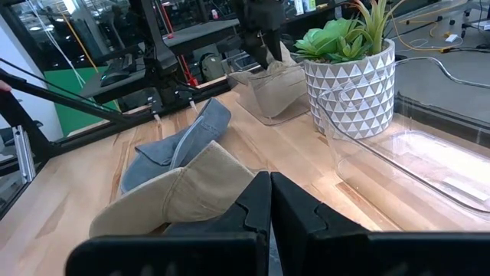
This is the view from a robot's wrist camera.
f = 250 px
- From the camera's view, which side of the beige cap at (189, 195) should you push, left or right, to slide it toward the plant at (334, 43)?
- Left.
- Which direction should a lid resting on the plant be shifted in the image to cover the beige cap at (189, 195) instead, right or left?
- Left.
